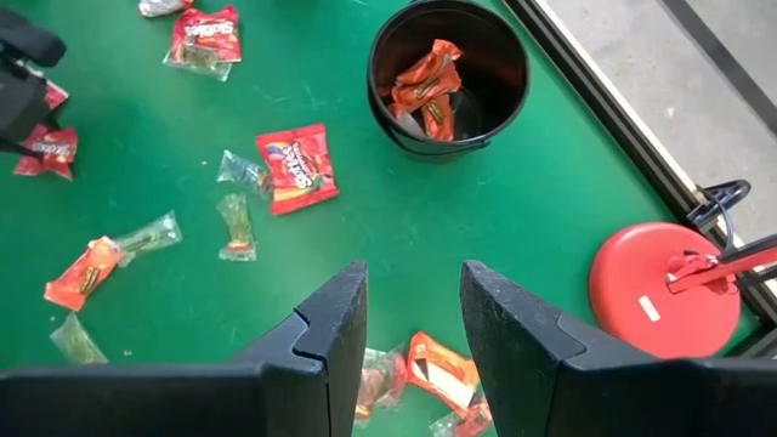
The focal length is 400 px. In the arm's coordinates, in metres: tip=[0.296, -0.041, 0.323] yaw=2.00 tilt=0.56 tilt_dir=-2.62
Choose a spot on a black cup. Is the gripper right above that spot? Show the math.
Black cup: pixel (492, 66)
Going straight down, the gripper lands at: (413, 292)
Error right in the picture ≈ 0.084 m
Error up in the picture ≈ 0.230 m
Picture right, in the arm's axes = (cos(yaw), sin(yaw)) = (cos(2.00), sin(2.00)) = (-0.416, 0.909)
Picture up, in the arm's axes = (-sin(yaw), cos(yaw)) = (-0.909, -0.416)
Move = error right · picture right + error up · picture up = 0.084 · (-0.416, 0.909) + 0.230 · (-0.909, -0.416) = (-0.244, -0.019) m
New position = tip + move = (0.296, -0.041) + (-0.244, -0.019) = (0.052, -0.060) m
Length of the move = √((-0.244)² + (-0.019)²) = 0.245 m
Lined up (within 0.02 m)? 0.245 ≥ 0.02, so no
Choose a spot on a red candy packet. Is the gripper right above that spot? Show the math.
Red candy packet: pixel (293, 149)
Going straight down, the gripper lands at: (413, 292)
Error right in the picture ≈ -0.134 m
Error up in the picture ≈ 0.158 m
Picture right, in the arm's axes = (cos(yaw), sin(yaw)) = (cos(2.00), sin(2.00)) = (-0.416, 0.909)
Picture up, in the arm's axes = (-sin(yaw), cos(yaw)) = (-0.909, -0.416)
Move = error right · picture right + error up · picture up = -0.134 · (-0.416, 0.909) + 0.158 · (-0.909, -0.416) = (-0.088, -0.188) m
New position = tip + move = (0.296, -0.041) + (-0.088, -0.188) = (0.208, -0.229) m
Length of the move = √((-0.088)² + (-0.188)²) = 0.208 m
Lined up (within 0.02 m)? 0.208 ≥ 0.02, so no
